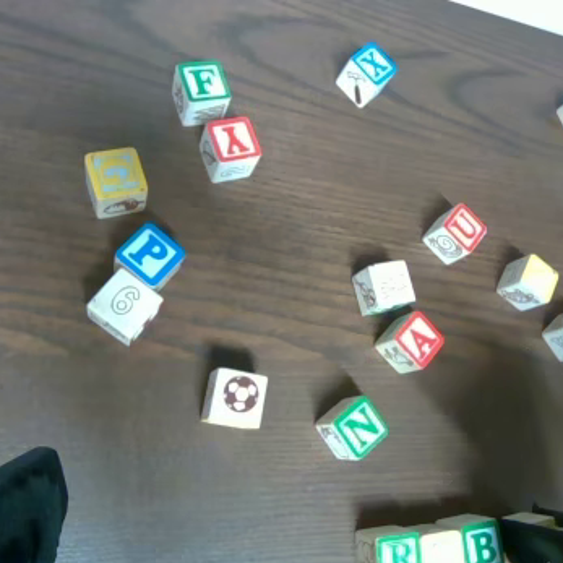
1. Keeping the pale block at (237,388) visible while masking the yellow block at (114,172), from which side of the image should a card slide in: left or right?
left
2. With y measured upward from the image's bottom edge, is the y of the yellow block at (114,172) less than the y of the pale block at (237,388)?
no
3. If you cut out the pale block at (237,388) and the yellow block at (114,172) and pasted them in a row reversing their left-to-right order, which would be leftmost, the pale block at (237,388) or the yellow block at (114,172)?
the pale block
